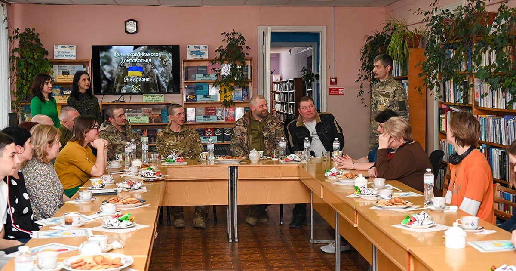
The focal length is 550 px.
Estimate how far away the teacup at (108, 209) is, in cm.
300.4
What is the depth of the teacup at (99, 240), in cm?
230.9
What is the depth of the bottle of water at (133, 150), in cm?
544.3
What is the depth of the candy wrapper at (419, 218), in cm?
264.6
